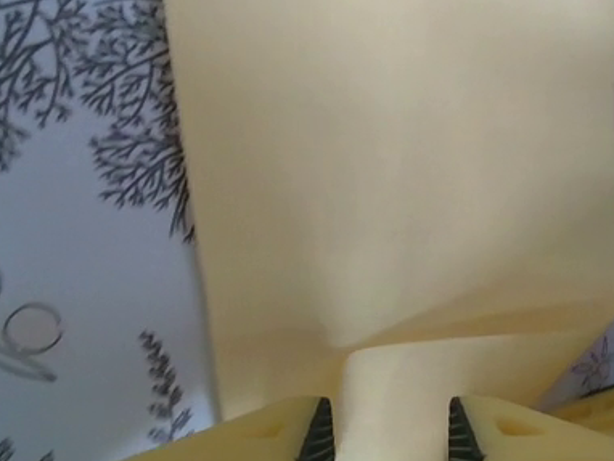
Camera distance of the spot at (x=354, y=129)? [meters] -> 0.116 m
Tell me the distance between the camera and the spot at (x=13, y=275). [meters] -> 0.094 m
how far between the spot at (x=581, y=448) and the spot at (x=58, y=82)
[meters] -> 0.085 m
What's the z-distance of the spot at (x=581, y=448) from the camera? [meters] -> 0.070 m
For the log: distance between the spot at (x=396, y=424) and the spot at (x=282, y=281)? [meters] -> 0.040 m
